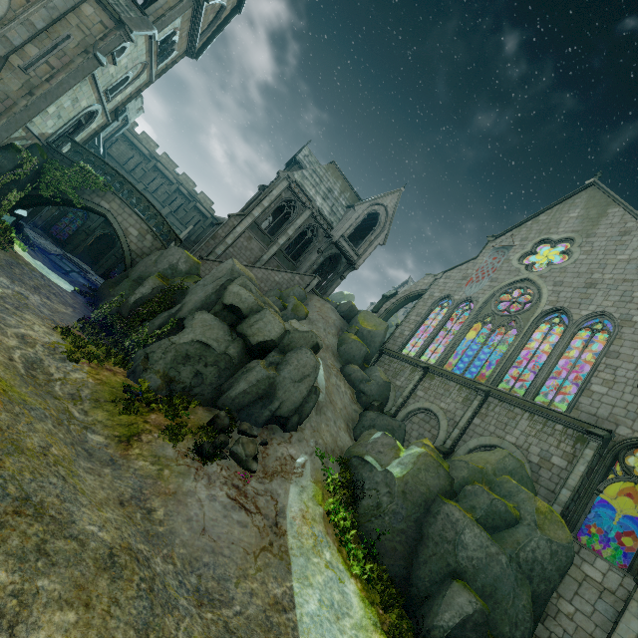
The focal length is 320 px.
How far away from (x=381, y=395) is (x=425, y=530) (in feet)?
37.6

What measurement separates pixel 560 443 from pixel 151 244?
27.2m

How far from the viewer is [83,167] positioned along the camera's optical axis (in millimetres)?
20109

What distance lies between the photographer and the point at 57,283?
65.2ft

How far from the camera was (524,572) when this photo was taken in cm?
1112

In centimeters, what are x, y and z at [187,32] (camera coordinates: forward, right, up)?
(2280, -937, 2048)

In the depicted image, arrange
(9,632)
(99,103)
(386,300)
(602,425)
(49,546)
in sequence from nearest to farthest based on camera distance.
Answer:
1. (9,632)
2. (49,546)
3. (602,425)
4. (99,103)
5. (386,300)

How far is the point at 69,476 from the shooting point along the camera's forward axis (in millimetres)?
7125

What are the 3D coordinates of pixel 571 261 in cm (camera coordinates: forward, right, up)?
(2205, 1747, 396)

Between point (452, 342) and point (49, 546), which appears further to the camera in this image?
point (452, 342)

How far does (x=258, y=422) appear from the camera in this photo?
14297 mm

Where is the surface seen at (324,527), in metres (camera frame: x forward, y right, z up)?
(11.82, 0.20, -7.74)

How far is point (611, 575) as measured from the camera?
1145 centimetres

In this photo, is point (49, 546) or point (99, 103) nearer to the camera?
point (49, 546)

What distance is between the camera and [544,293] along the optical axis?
2169 cm

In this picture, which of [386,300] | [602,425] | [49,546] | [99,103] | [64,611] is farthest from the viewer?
[386,300]

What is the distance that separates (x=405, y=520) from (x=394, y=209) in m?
29.0

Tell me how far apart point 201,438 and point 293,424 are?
4.28 m

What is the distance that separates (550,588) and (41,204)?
112 ft

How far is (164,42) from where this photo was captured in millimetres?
21641

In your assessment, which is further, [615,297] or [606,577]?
[615,297]

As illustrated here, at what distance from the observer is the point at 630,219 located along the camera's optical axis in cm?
2127

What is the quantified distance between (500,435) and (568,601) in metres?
7.03
